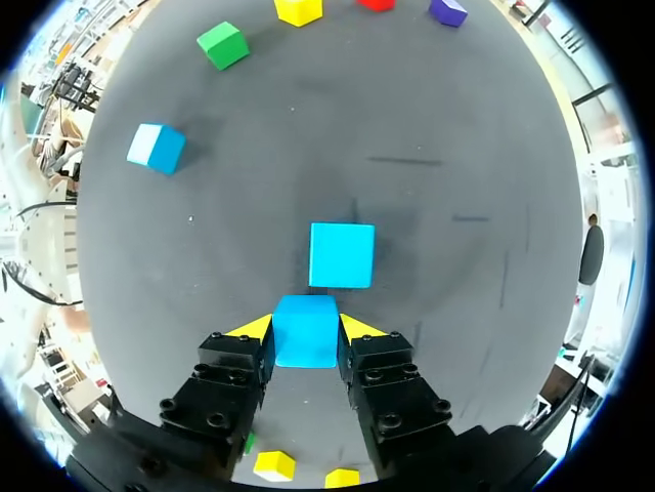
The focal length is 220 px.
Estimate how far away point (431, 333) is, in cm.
12.1
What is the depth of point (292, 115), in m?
0.123
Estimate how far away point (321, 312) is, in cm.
9.4
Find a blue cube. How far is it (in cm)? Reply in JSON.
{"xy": [342, 248], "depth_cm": 9.6}
